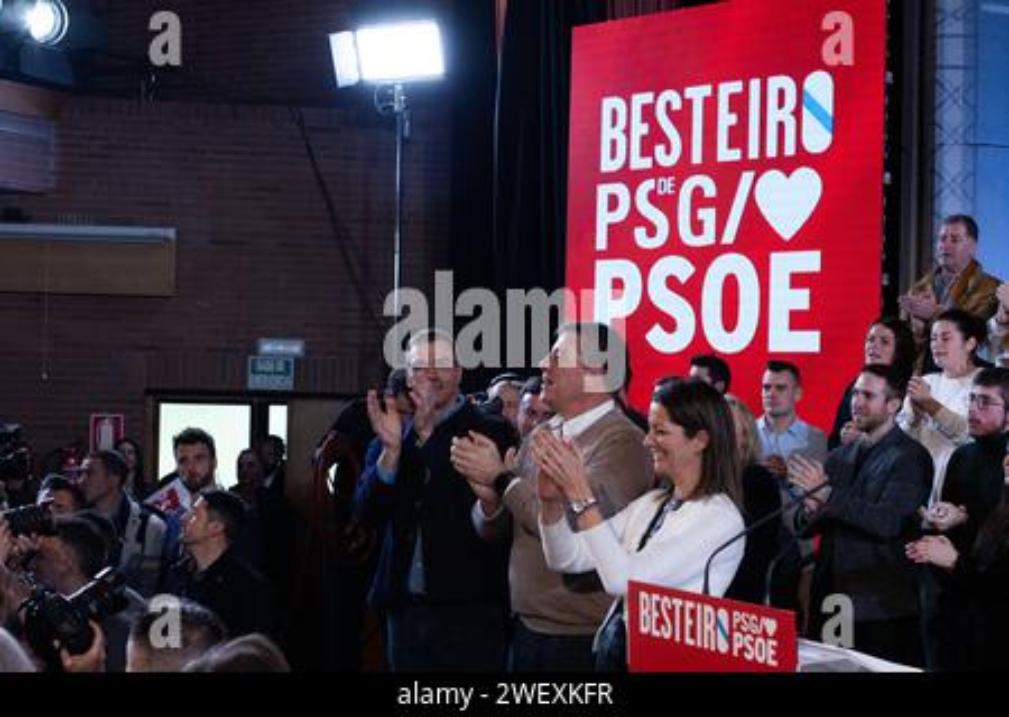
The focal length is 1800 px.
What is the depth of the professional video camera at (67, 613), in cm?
396.7
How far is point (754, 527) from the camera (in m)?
3.94
